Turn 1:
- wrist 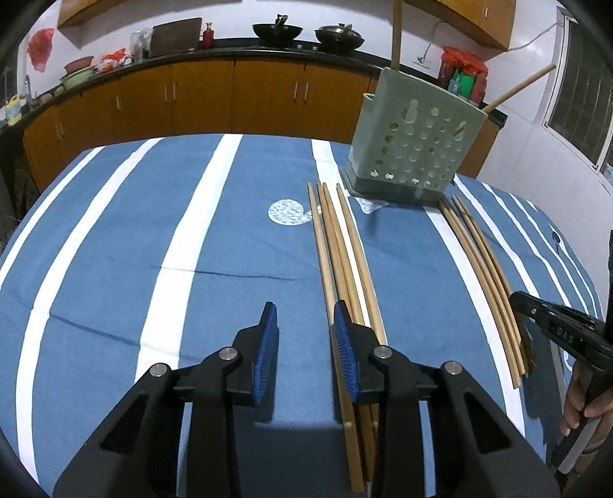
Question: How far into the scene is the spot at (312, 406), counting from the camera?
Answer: 111 mm

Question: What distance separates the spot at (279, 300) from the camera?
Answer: 155 mm

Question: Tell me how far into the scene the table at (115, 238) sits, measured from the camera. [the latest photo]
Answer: 161 mm

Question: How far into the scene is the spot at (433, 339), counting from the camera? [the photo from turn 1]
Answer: 148 mm

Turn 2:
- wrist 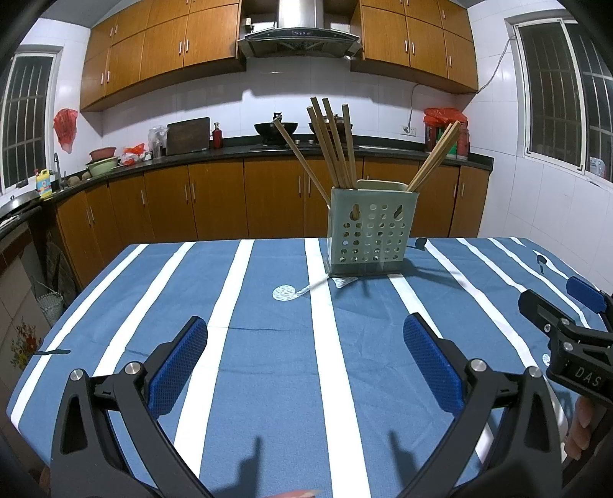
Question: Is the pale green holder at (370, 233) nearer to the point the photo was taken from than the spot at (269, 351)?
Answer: no

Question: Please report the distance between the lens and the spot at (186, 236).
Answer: 1566 mm

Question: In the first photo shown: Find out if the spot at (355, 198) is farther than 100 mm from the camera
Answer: yes

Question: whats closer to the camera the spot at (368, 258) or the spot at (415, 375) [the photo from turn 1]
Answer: the spot at (415, 375)

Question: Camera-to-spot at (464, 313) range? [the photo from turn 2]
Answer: 280 mm

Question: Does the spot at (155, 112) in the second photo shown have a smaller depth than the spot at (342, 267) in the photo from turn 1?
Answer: no

